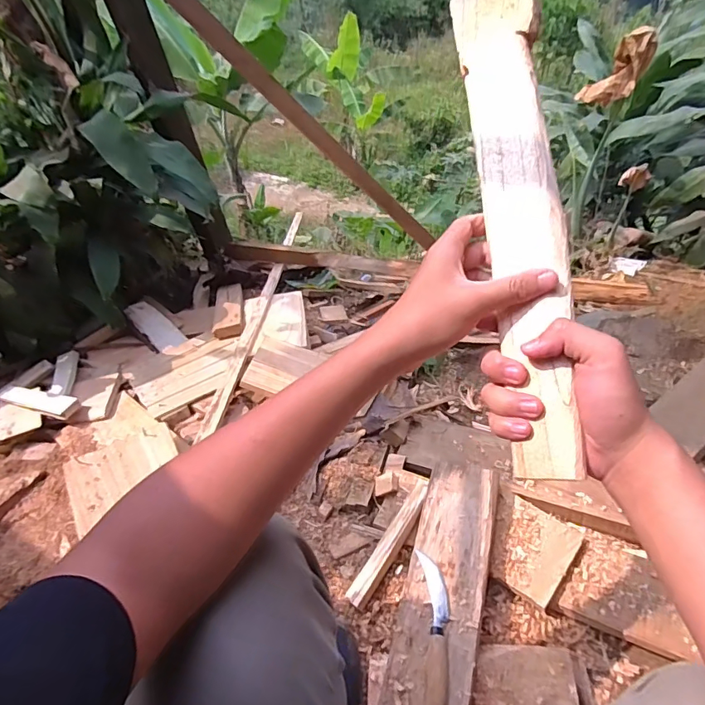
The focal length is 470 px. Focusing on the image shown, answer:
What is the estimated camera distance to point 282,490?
0.346 metres

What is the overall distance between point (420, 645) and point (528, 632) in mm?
178

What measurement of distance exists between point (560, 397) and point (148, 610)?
30.2cm

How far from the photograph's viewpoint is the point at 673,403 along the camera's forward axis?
93.8cm

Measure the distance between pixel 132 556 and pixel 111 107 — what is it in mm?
1342

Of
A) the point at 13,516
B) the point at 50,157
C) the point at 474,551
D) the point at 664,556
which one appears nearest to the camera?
the point at 664,556

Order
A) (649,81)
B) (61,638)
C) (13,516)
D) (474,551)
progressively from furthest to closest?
(649,81) → (13,516) → (474,551) → (61,638)

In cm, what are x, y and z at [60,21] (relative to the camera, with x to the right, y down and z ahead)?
(-79.0, -89.5, 127.2)

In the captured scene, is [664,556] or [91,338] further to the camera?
[91,338]

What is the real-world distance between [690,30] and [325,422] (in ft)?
7.906

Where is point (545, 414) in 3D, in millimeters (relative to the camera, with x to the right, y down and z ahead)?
(137, 44, 333)

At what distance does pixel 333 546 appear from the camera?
84.6cm

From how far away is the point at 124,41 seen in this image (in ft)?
4.042

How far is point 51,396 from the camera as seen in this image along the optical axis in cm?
112.1

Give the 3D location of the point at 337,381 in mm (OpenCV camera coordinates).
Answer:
(-11, 21, 345)

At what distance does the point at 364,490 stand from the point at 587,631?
41.2 cm

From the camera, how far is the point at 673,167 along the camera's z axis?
6.452 feet

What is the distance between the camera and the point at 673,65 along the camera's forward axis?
1932 millimetres

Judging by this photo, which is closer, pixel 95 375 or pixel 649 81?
pixel 95 375

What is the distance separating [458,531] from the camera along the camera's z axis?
28.99 inches

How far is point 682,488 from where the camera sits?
29.2 cm

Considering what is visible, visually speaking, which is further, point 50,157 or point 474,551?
point 50,157

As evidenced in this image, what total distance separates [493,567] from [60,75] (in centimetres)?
157.4
